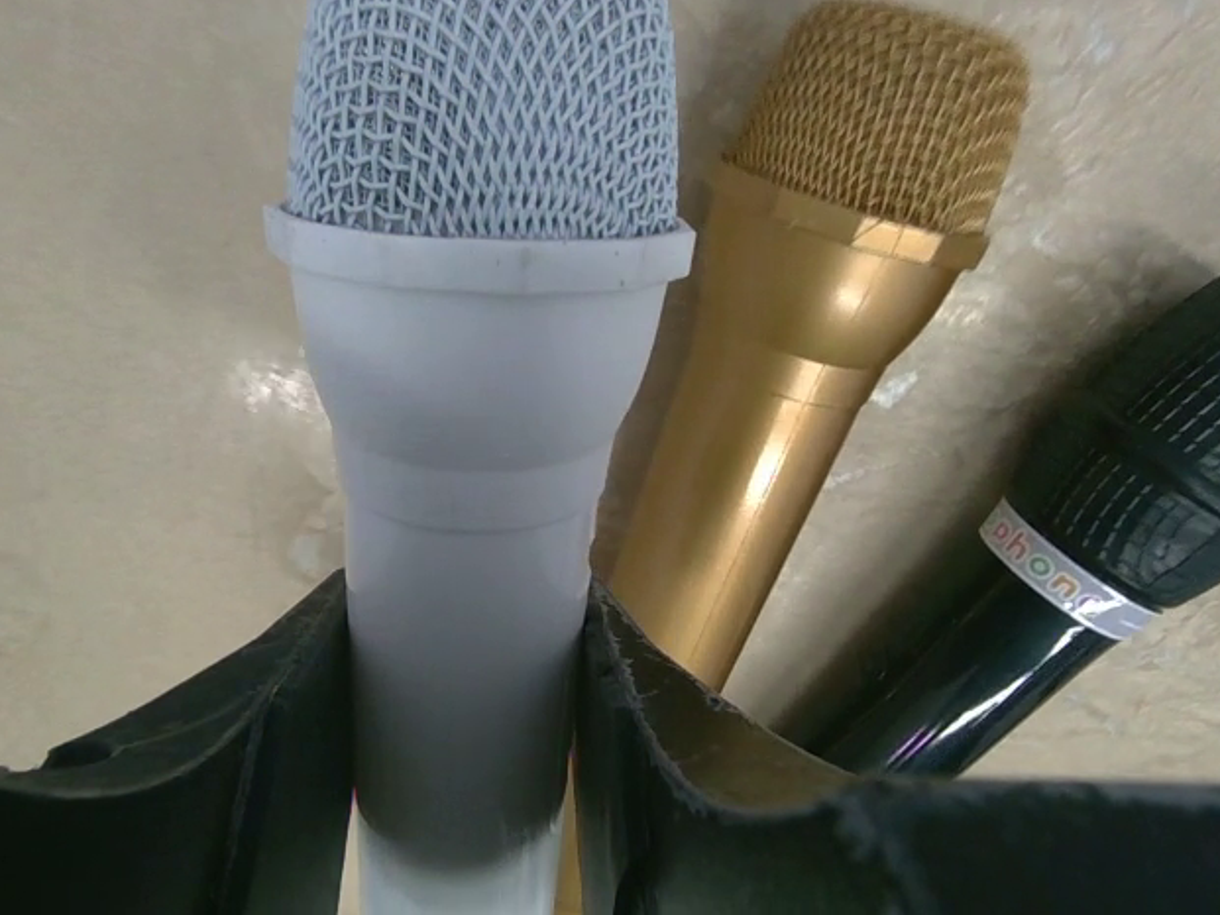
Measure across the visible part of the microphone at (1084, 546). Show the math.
Real size ~ 4.0 cm
Edge pixels: (1023, 459), (1142, 628)
Size in the image = sqrt((1142 - 1023)**2 + (628 - 459)**2) = 207 px
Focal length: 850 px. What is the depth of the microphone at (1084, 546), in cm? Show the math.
Depth = focal length * real size / size in the image = 850 * 4.0 / 207 = 16.4 cm
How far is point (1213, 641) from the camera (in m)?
0.22
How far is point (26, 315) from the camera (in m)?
0.18
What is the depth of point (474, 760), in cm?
11.1
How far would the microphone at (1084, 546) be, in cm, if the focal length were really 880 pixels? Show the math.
Depth = focal length * real size / size in the image = 880 * 4.0 / 207 = 17.0 cm
